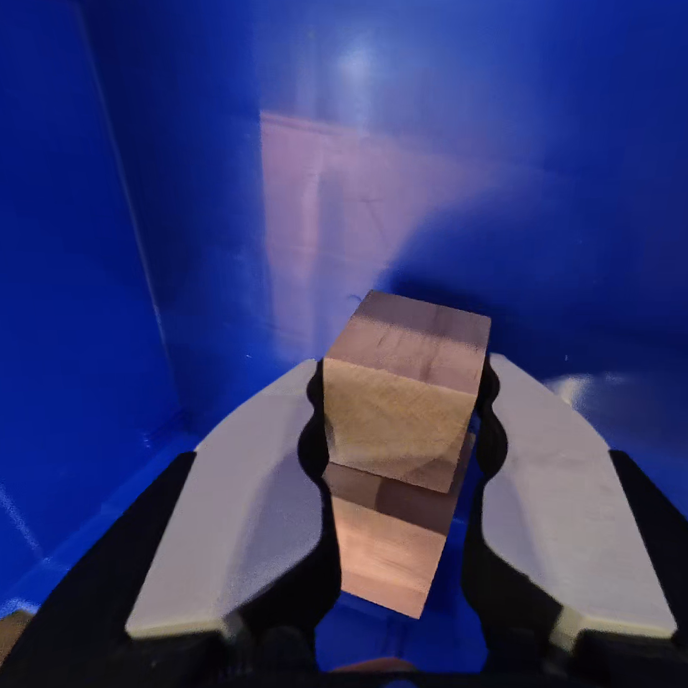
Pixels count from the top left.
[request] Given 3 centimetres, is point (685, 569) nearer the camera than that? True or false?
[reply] False
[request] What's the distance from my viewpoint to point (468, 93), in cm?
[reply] 11.8
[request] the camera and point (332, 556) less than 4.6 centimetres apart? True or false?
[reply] False
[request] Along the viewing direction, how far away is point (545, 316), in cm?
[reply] 13.3
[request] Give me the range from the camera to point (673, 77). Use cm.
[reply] 9.8
